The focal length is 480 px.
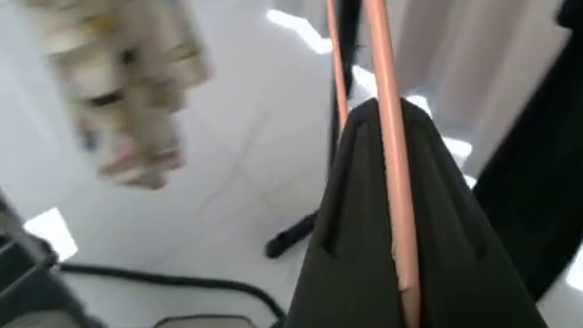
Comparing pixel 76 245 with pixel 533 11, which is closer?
pixel 533 11

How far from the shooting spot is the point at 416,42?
1329mm

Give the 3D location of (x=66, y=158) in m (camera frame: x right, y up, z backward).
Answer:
(-0.632, 0.018, -1.450)

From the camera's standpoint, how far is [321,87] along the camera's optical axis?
62.03 inches

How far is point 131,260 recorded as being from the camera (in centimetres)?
127.5

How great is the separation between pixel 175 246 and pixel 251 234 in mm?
194

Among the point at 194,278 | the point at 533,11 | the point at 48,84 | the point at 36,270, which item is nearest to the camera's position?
the point at 36,270

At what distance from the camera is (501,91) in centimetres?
112.6

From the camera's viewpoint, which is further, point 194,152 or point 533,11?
point 194,152

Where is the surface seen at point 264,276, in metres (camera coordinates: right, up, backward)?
(-0.061, -0.281, -1.255)

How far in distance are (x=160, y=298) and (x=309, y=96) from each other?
0.737 m

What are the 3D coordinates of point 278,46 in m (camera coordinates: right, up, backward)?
(-0.041, 0.411, -1.681)

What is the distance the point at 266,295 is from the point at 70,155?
70.3 centimetres

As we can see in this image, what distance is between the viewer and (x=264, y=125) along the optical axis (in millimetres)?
1510

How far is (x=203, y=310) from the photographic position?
1.204 meters

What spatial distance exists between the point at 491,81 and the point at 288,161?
0.614m

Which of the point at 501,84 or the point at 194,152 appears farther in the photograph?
the point at 194,152

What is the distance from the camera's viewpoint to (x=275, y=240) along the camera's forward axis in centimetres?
128.6

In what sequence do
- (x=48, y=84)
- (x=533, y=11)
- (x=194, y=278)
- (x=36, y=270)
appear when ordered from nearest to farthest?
1. (x=36, y=270)
2. (x=533, y=11)
3. (x=194, y=278)
4. (x=48, y=84)

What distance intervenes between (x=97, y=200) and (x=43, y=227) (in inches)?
5.45

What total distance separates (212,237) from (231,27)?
0.803 metres

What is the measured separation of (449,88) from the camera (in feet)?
4.260

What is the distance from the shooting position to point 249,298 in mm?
1222
